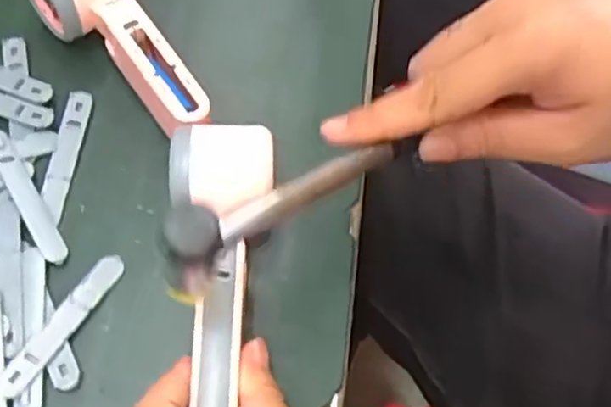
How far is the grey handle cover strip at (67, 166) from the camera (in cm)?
40.6
